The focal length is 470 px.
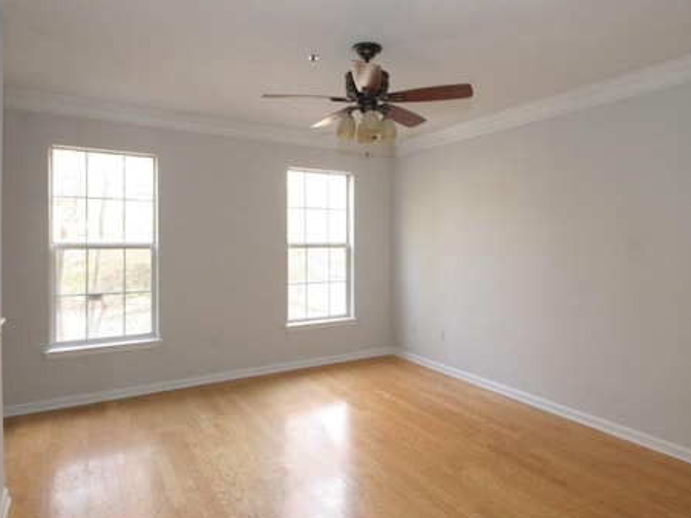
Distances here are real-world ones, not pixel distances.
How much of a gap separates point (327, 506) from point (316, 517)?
0.34 ft

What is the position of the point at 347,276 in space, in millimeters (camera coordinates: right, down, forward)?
(28, 200, 5481)

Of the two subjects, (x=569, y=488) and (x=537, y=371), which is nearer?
(x=569, y=488)

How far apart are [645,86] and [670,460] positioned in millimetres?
2495

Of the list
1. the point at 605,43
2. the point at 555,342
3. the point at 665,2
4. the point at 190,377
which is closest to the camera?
the point at 665,2

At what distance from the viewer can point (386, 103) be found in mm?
2779

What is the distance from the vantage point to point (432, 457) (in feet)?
10.0

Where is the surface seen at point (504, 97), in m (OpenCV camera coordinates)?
(1.30, -1.32, 3.67)

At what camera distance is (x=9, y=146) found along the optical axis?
3801mm

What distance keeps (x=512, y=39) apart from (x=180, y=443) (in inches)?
133

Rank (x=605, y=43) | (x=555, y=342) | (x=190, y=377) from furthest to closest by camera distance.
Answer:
(x=190, y=377)
(x=555, y=342)
(x=605, y=43)

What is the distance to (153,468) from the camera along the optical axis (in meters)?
3.00

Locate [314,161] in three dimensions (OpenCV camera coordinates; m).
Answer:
(-0.33, -1.07, 5.09)

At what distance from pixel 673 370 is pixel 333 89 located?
311 centimetres

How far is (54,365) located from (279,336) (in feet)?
6.45

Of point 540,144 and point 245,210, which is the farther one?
point 245,210

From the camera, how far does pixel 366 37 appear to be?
263cm

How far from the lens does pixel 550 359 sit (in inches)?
150

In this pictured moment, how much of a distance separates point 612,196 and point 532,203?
0.69 metres

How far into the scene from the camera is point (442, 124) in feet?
15.0

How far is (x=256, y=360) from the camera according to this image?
489 cm

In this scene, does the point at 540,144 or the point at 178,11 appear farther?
the point at 540,144

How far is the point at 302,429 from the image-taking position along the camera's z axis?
351cm
